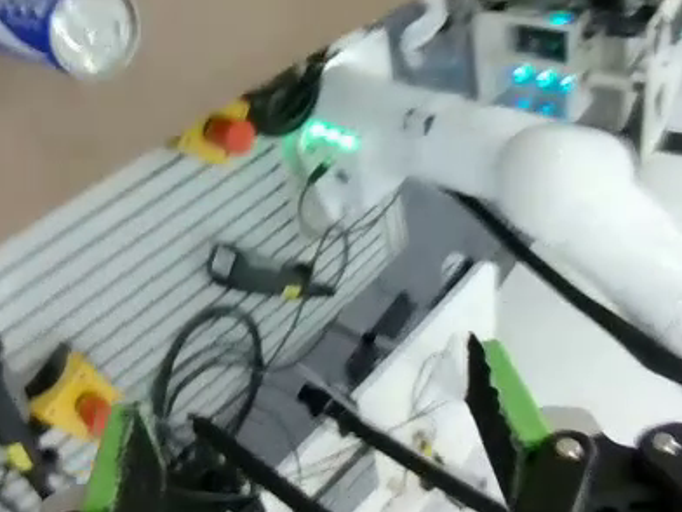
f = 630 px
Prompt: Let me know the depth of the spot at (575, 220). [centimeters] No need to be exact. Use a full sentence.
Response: The range from the camera to the spot at (575, 220) is 60 cm.

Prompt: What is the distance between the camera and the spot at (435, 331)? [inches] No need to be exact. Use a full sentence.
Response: Measured from the camera, the spot at (435, 331) is 45 in away.

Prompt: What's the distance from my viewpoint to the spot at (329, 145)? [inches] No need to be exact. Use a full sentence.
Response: The estimated depth of the spot at (329, 145) from the camera is 32 in.

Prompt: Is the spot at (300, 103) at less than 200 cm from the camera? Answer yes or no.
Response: Yes.

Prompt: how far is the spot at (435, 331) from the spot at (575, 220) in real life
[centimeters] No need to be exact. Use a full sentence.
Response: The distance separating the spot at (575, 220) and the spot at (435, 331) is roughly 57 cm.

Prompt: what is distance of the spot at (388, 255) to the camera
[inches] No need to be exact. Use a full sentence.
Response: In camera coordinates, the spot at (388, 255) has a depth of 44 in.

